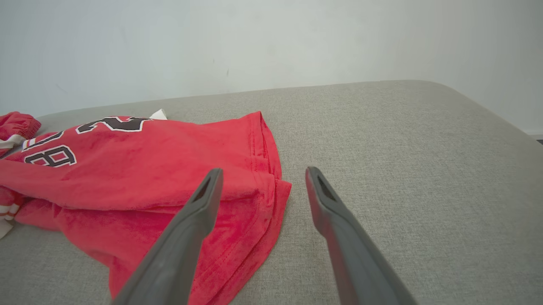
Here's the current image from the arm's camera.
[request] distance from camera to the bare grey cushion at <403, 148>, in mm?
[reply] 234 mm.
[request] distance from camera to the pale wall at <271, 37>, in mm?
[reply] 532 mm.
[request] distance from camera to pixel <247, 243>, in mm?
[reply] 167 mm.
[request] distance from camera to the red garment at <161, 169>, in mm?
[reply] 202 mm.
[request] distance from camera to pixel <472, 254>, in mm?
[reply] 143 mm.
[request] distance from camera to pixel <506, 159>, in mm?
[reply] 208 mm.
